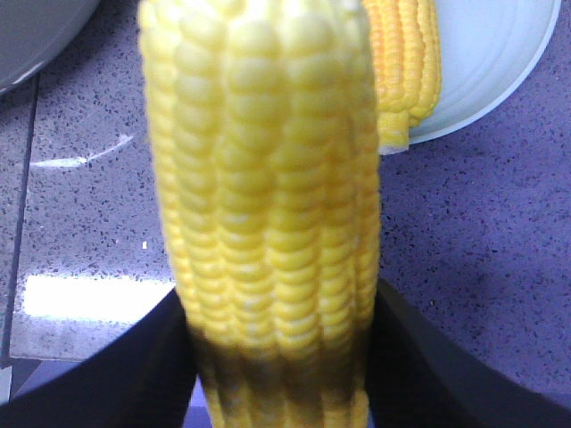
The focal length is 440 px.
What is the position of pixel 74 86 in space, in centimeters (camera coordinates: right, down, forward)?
(-12.0, -6.4, 24.9)

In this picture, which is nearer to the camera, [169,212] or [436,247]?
[169,212]

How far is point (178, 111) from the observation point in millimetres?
69

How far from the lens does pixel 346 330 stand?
93 mm

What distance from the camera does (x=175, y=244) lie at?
0.277 ft

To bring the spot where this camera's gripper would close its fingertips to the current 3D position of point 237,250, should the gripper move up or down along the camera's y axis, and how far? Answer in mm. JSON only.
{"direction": "up", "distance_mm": 21}

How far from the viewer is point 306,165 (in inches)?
2.86

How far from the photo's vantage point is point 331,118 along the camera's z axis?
71 millimetres

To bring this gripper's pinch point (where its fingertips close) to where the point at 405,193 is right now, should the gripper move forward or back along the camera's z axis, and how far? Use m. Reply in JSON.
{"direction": "forward", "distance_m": 0.124}

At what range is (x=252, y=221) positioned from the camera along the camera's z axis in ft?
0.250

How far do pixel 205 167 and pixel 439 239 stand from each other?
19.7 cm

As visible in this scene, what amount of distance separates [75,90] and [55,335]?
5.32 inches

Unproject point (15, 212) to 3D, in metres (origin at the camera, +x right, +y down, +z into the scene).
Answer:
(-0.150, 0.007, 0.245)

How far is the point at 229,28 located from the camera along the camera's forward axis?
0.064 meters

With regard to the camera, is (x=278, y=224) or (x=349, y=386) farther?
(x=349, y=386)

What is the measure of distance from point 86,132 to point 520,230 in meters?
0.245

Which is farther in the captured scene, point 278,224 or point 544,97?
point 544,97

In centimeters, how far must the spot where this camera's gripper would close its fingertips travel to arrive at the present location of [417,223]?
14.3

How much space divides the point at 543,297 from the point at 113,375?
0.237 m

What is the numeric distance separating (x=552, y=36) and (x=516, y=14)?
0.096ft

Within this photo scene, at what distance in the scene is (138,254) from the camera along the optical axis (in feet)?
0.788

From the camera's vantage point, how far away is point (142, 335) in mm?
85

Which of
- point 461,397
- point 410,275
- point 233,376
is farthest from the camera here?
point 410,275

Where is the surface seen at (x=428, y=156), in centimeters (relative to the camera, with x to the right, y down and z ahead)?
(7.9, -2.4, 24.6)

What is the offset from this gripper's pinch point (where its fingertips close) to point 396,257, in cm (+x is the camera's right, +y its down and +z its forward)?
(6.0, 0.1, 12.1)

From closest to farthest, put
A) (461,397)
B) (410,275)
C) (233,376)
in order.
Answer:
(461,397), (233,376), (410,275)

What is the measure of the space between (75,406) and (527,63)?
24.5cm
